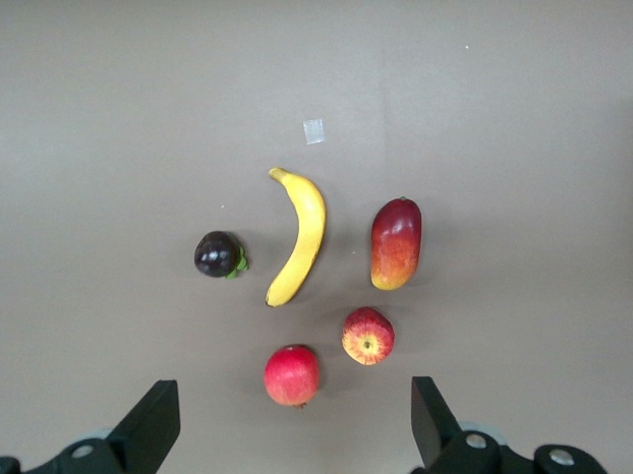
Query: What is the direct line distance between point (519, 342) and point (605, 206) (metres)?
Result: Approx. 0.211 metres.
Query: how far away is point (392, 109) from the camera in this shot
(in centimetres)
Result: Approx. 50.1 centimetres.
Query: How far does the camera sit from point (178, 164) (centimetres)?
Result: Approx. 54.4 centimetres.
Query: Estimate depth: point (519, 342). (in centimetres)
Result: Approx. 54.4 centimetres.
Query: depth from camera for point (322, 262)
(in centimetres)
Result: Approx. 55.2 centimetres.
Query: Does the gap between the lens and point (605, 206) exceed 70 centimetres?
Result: No.
